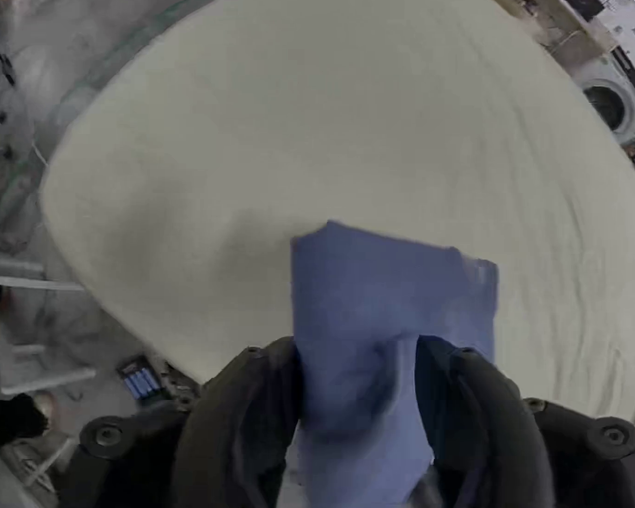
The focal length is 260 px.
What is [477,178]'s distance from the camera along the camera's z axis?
0.263 metres

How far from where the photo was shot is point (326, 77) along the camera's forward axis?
0.847ft

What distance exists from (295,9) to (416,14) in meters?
0.218

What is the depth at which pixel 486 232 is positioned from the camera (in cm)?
25.5

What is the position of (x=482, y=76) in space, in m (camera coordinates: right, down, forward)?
(0.264, -0.288, 0.302)

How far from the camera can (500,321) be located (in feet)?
0.811

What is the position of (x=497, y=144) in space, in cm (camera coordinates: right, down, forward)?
(24.6, -14.8, 28.1)

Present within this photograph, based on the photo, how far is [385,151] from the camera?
256 mm

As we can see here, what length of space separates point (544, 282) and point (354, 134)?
0.316 meters

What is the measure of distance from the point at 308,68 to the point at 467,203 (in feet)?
0.805

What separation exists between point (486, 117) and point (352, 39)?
0.716 ft

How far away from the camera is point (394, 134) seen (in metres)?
0.250

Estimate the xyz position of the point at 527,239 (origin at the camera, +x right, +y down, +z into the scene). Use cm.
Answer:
(27.0, -1.2, 26.7)

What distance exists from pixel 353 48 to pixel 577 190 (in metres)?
0.479

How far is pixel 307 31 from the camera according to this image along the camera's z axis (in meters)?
0.262

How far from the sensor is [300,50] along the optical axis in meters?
0.260

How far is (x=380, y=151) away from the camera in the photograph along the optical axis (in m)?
0.255

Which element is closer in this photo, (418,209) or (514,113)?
(418,209)

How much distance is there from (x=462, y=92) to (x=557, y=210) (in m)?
0.242
